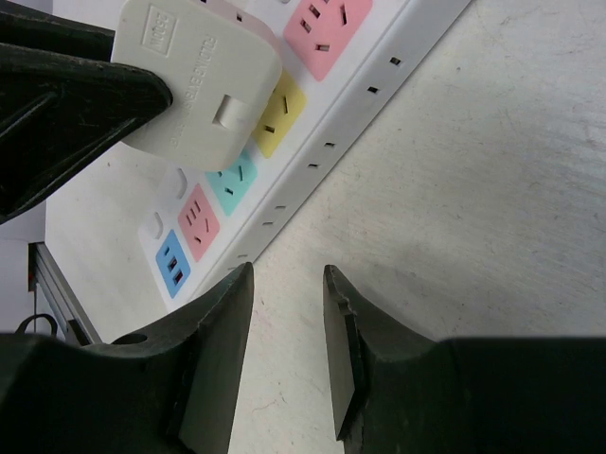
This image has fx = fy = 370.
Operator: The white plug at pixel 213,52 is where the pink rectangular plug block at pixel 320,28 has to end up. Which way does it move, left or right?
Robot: left
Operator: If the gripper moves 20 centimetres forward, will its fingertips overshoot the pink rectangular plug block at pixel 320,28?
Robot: yep
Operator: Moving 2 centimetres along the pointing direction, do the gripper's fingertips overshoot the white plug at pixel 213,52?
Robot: nope
